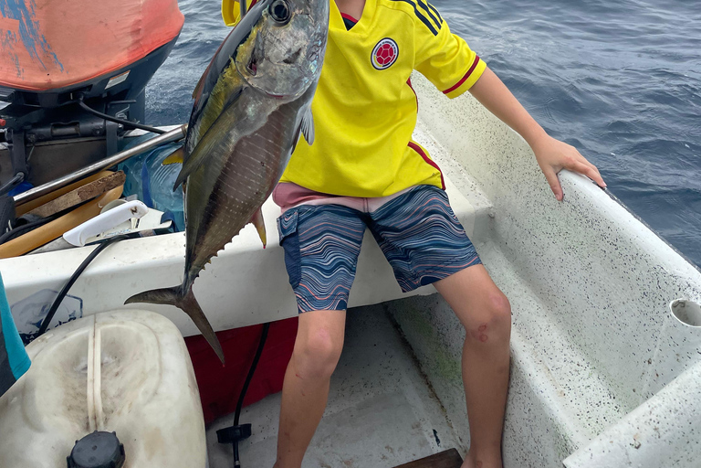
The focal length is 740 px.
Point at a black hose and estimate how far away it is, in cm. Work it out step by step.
Pixel: (74, 280)
Endpoints: (36, 336), (121, 235)
Apparent size = √((121 − 36)² + (336 − 235)²) = 132 px
True size ≈ 28.9 cm
Depth = focal length × true size / apparent size = 740 × 28.9 / 132 = 162.0 cm
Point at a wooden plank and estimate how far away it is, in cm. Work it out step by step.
Pixel: (80, 195)
Endpoints: (30, 214), (125, 175)
Apparent size = √((125 − 30)² + (214 − 175)²) = 103 px
True size ≈ 25.6 cm
Depth = focal length × true size / apparent size = 740 × 25.6 / 103 = 183.9 cm
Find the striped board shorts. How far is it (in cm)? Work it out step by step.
Pixel: (394, 231)
Endpoints: (285, 255), (464, 229)
Apparent size = √((464 − 285)² + (255 − 229)²) = 181 px
True size ≈ 40.8 cm
Depth = focal length × true size / apparent size = 740 × 40.8 / 181 = 166.8 cm
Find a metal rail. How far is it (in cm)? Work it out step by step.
Pixel: (100, 164)
Endpoints: (15, 201), (186, 128)
Apparent size = √((186 − 15)² + (201 − 128)²) = 186 px
True size ≈ 48.9 cm
Depth = focal length × true size / apparent size = 740 × 48.9 / 186 = 194.5 cm
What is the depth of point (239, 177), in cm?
125.2
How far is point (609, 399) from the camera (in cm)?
158.1
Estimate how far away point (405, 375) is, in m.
2.090
